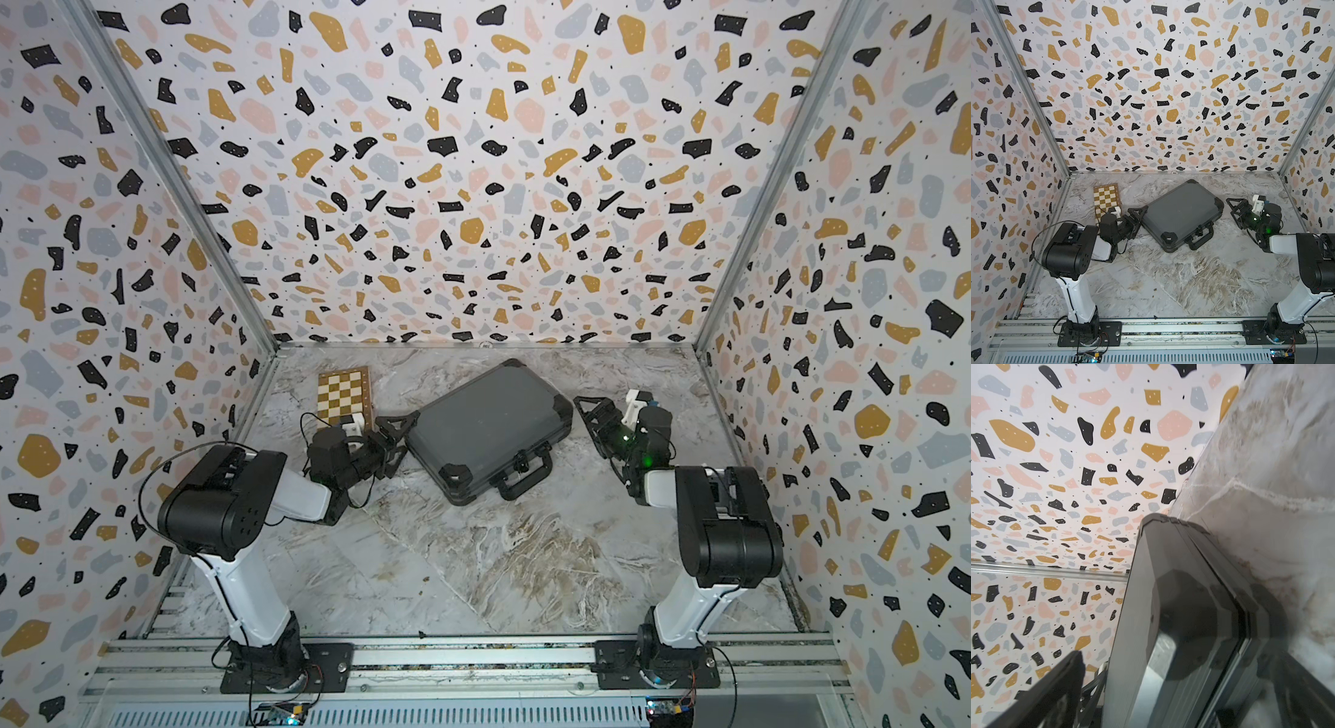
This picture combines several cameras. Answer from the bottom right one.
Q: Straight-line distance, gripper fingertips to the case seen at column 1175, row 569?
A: Roughly 2.9in.
